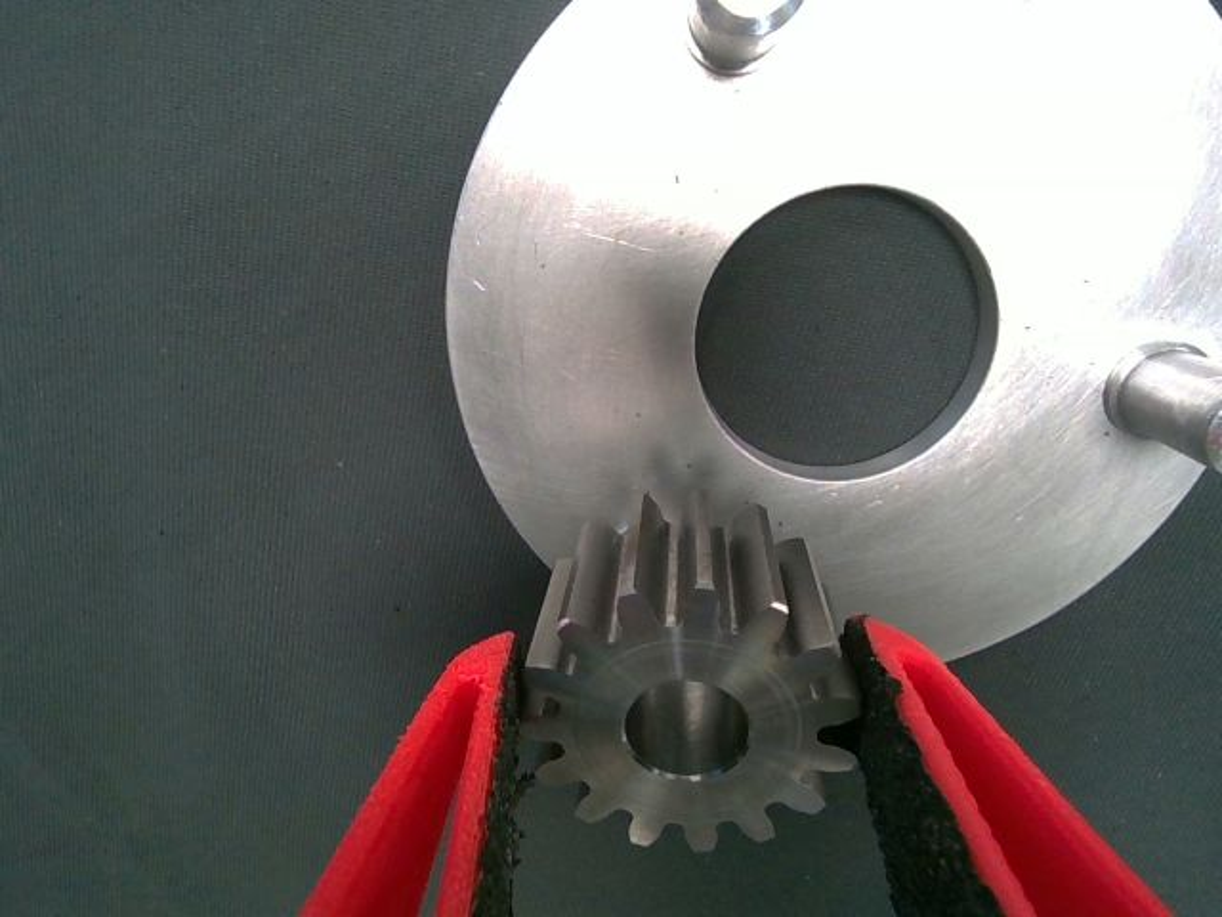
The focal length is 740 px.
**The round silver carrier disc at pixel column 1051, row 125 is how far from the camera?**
0.108m

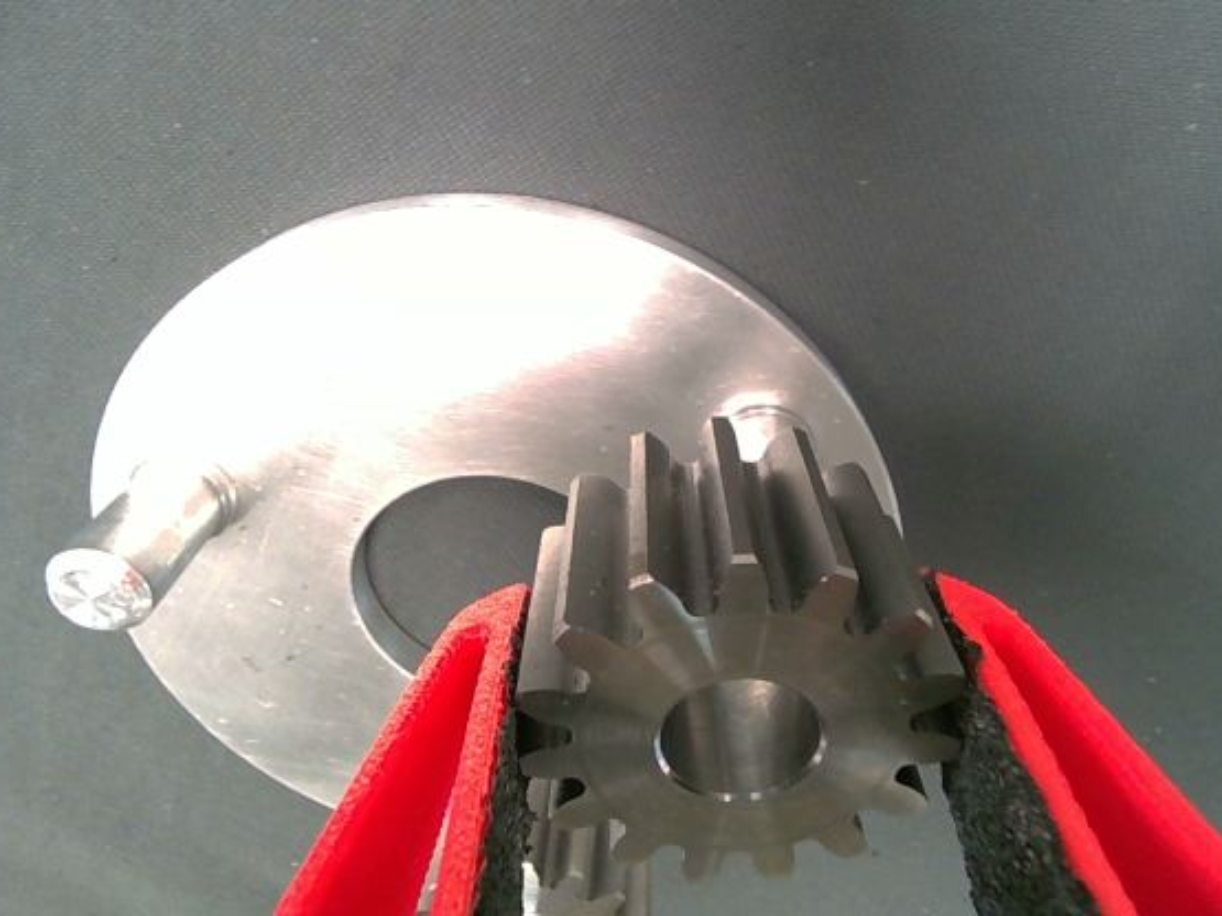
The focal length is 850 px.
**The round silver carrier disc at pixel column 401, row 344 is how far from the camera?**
0.125m

